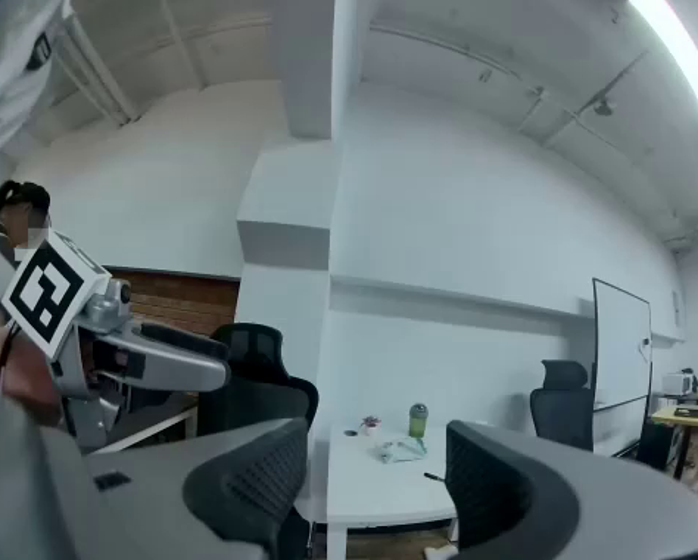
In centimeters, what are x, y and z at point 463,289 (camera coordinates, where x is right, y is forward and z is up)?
(57.1, 102.7, -3.7)

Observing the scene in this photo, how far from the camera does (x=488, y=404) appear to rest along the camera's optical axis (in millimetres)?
1016

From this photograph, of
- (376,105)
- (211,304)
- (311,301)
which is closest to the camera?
(311,301)

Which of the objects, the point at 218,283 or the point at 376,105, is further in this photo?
the point at 376,105

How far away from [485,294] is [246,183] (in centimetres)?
140.0

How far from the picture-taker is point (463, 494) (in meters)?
0.053

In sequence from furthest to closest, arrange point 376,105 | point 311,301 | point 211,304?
point 376,105 > point 211,304 > point 311,301

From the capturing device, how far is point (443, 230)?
43.79 inches

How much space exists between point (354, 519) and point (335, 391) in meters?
0.700

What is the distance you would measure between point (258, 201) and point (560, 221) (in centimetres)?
193.7

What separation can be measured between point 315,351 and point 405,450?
20.49 inches

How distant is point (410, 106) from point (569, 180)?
1.514 meters

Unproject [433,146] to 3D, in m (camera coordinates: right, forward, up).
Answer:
(0.511, 1.280, 0.870)

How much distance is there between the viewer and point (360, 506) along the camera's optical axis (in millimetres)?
372

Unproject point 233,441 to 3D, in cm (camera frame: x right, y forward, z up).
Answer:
(-4.1, 6.0, -5.2)

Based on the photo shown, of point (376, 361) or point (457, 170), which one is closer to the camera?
point (376, 361)

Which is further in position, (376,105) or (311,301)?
(376,105)

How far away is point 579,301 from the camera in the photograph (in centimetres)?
105.0

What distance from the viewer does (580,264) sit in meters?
1.131

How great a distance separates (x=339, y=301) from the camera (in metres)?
1.149

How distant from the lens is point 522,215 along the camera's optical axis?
1.189 m

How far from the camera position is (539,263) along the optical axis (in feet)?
3.618

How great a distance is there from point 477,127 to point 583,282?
1401 millimetres
